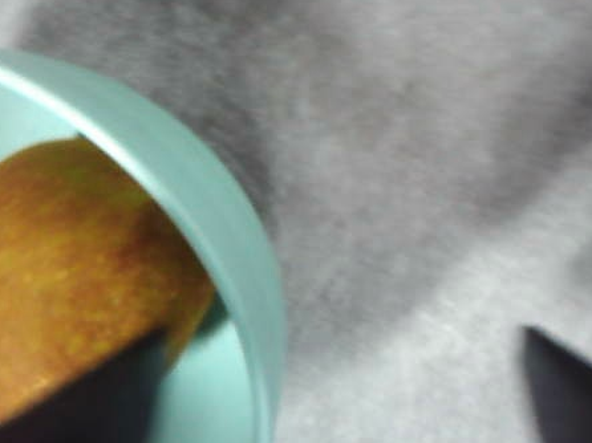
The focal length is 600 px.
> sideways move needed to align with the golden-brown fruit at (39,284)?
From here, 54 millimetres to the left.
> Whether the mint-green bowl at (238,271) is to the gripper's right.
nope
